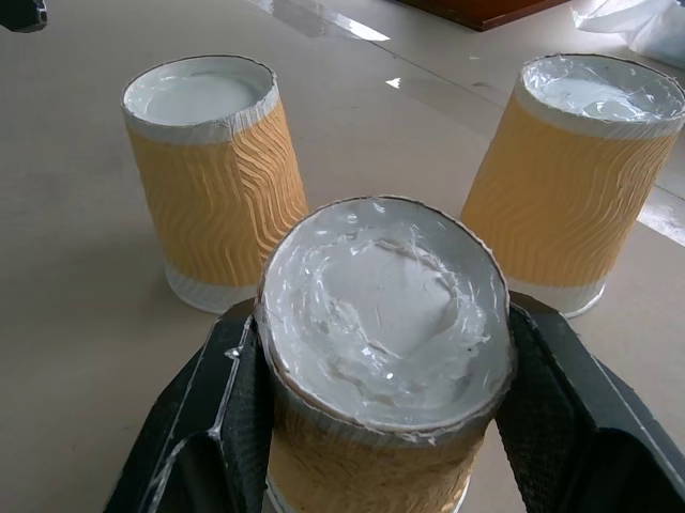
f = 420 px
**Of the two, point (559, 82) and point (587, 283), which one is farther back? Return JSON.**
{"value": "point (587, 283)"}

**What is the Euclidean distance between point (305, 353) and point (657, 87) in centimetres? Return JSON.**
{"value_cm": 14.0}

**What's the distance from my viewpoint to point (253, 192) in centimetres? Return JSON.**
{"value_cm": 14.5}

**Please compute the straight-line distance between point (323, 378) and point (447, 242). Use centimetres. Return JSON.**
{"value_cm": 4.1}

**At what distance from the camera does point (657, 87) appear in centimetres? Return JSON.**
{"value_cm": 13.2}

**Tell me the distance from the camera to point (305, 353). Use centimetres. Return JSON.**
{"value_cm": 7.6}

